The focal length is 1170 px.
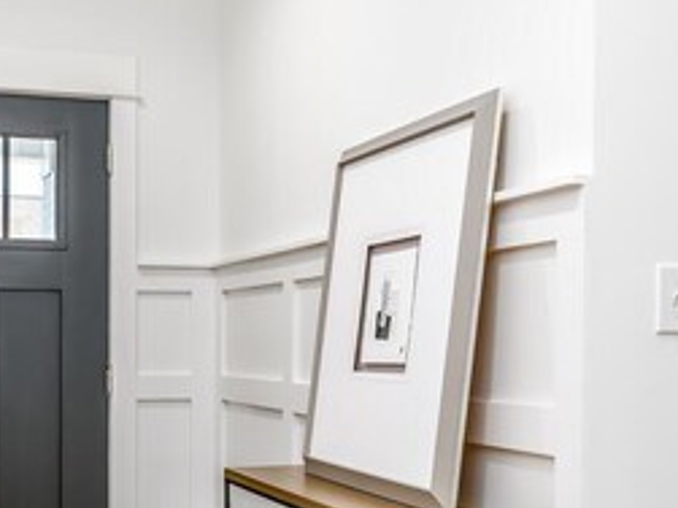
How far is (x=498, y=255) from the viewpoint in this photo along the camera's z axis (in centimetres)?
225

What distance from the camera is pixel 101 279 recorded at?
3.98 metres

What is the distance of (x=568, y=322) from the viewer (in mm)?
1989

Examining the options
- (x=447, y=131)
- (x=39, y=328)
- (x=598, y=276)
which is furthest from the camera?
(x=39, y=328)

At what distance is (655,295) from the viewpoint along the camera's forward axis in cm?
199

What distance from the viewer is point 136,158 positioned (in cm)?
406

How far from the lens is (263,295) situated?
3692 millimetres

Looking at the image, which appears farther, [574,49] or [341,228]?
[341,228]

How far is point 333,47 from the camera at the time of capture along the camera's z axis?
3150mm

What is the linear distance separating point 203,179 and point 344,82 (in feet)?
3.97

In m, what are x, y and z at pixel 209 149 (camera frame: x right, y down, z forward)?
(-0.46, -0.36, 4.18)

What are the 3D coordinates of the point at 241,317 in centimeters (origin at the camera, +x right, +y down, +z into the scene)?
(-33, 21, 390)

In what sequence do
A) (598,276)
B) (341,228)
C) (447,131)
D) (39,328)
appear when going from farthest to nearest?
(39,328), (341,228), (447,131), (598,276)

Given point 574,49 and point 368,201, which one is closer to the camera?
point 574,49

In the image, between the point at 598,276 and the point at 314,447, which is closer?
the point at 598,276

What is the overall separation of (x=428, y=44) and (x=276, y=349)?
126 centimetres

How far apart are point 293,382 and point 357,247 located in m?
0.79

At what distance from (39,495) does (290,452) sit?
0.99m

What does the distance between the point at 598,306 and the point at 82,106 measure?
2.51 metres

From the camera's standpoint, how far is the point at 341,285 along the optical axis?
2.76 metres

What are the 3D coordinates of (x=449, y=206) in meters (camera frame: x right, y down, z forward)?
(0.22, -0.09, 2.31)

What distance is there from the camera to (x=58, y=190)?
13.0ft

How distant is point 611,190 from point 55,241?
2.41 metres
